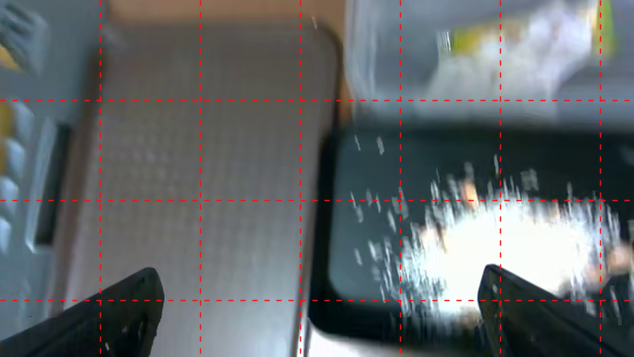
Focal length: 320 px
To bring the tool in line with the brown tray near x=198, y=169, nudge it left.
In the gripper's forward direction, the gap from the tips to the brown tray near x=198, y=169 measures 24.6 centimeters.
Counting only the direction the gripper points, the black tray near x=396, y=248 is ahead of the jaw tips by 17.0 centimeters.
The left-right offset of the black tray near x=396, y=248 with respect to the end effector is 7.5 centimeters to the right.
